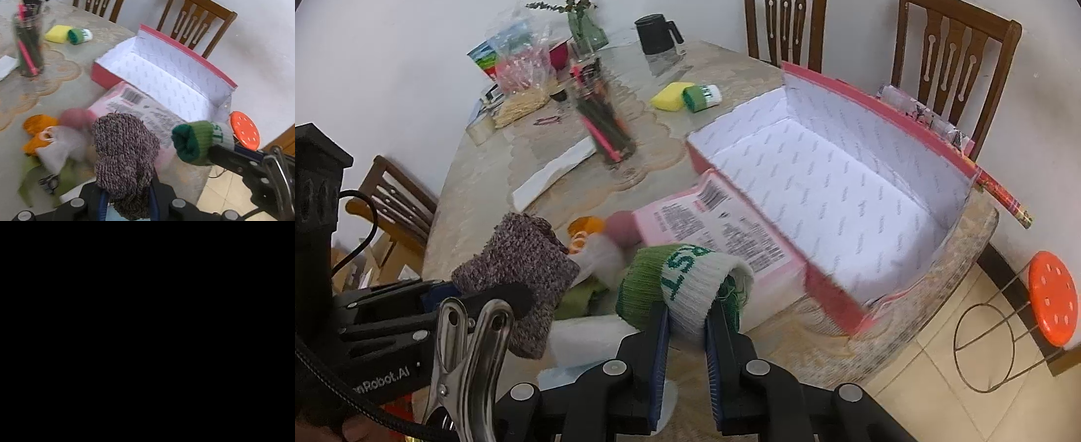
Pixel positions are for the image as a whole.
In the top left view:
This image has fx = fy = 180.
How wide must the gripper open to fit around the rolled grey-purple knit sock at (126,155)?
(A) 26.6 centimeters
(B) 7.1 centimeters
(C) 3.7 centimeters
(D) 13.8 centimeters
C
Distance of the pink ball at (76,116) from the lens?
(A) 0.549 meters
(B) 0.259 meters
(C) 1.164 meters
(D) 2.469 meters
B
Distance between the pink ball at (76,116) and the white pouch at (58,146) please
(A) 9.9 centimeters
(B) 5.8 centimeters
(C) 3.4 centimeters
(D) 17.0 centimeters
B
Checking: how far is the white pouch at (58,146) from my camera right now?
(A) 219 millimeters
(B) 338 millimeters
A
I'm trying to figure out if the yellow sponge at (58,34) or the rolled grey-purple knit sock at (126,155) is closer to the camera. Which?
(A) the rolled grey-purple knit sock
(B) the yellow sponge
A
